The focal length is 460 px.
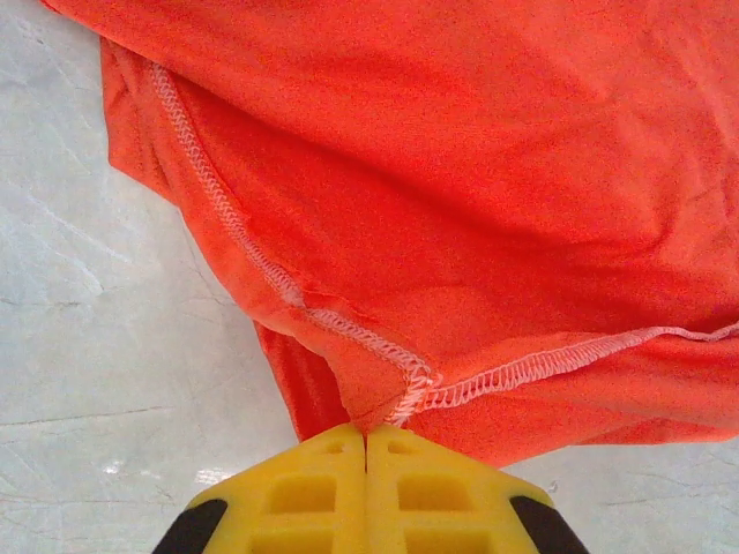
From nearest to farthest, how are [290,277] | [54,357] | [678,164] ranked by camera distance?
[290,277] → [54,357] → [678,164]

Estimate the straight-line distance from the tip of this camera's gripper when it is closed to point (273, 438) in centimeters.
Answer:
12.6

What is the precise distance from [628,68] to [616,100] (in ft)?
0.066

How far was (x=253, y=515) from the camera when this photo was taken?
61mm

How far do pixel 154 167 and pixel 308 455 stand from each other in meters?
0.153

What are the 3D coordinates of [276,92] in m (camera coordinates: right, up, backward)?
(-0.035, 0.074, -0.181)

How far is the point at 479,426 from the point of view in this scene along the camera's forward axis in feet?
0.631

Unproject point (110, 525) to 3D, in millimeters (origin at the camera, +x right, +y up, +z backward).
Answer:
(-110, -108, -196)

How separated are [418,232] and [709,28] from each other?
7.55 inches

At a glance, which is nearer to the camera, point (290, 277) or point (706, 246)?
point (290, 277)

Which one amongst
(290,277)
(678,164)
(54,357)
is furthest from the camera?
(678,164)

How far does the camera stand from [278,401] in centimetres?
20.5

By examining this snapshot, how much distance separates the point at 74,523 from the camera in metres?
0.193

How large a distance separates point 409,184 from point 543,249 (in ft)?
0.234

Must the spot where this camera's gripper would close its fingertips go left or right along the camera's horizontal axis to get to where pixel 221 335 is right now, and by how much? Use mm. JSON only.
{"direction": "left", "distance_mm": 63}

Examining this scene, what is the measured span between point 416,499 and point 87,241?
0.177m

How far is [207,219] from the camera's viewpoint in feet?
0.571

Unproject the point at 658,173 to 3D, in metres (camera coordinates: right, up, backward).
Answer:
(0.148, 0.052, -0.224)

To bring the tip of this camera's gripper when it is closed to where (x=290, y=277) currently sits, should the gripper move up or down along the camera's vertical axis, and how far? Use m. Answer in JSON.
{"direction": "up", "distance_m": 0.036}

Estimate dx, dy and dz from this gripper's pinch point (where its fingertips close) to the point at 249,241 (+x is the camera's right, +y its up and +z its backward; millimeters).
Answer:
(-42, 49, -73)

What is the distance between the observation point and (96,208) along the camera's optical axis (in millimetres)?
188

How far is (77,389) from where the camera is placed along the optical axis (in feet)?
0.625

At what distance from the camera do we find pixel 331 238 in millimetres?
189

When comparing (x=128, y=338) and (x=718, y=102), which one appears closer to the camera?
(x=128, y=338)

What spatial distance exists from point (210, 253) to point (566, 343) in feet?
0.509

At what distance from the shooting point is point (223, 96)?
0.586 ft

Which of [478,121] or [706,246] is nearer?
[478,121]
